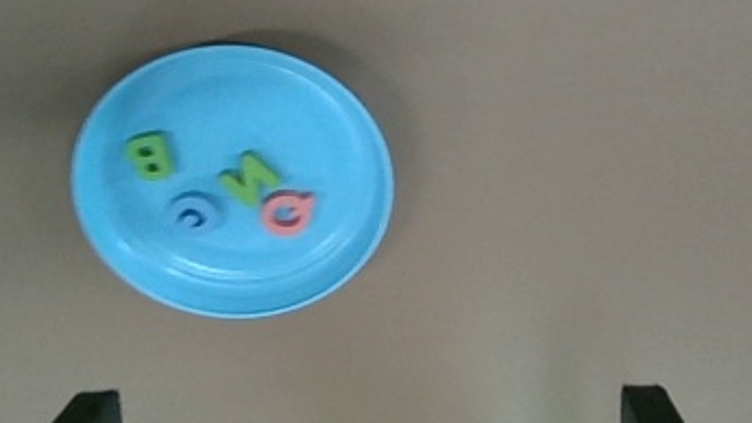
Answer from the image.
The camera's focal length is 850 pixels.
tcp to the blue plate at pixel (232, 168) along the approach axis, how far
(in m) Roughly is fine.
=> About 0.39 m.
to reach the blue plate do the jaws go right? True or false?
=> False.
